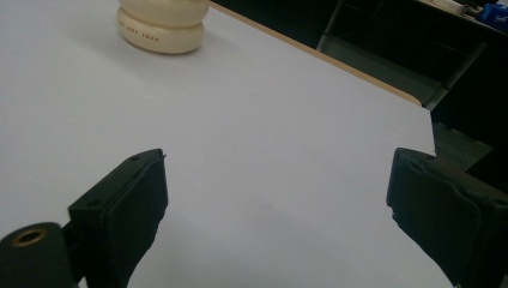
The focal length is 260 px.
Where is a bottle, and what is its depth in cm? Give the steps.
Position in the image: (159, 23)
Edge pixels: (119, 27), (203, 27)
Apparent span = 203 − 119 = 84 px
Physical span ≈ 9.4 cm
Distance from the camera = focal length × physical span / apparent span = 260 × 9.4 / 84 = 29.1 cm
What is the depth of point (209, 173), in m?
0.198
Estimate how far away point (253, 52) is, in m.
0.390
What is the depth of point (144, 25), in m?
0.283
